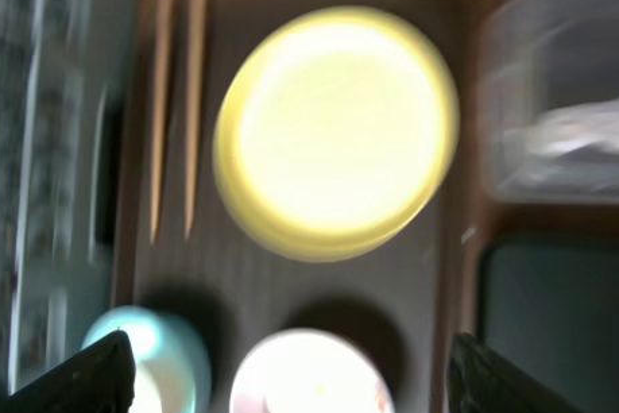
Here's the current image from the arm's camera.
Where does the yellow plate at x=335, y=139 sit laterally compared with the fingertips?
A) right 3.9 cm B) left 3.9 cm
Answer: A
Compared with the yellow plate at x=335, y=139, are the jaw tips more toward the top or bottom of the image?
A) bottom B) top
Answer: A
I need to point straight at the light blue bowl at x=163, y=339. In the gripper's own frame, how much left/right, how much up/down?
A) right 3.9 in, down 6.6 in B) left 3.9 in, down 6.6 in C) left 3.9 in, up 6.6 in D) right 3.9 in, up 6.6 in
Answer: B
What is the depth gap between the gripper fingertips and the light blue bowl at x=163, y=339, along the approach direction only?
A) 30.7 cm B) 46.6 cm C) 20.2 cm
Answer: C
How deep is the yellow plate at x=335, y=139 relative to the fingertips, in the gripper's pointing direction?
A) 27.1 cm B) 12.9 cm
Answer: A
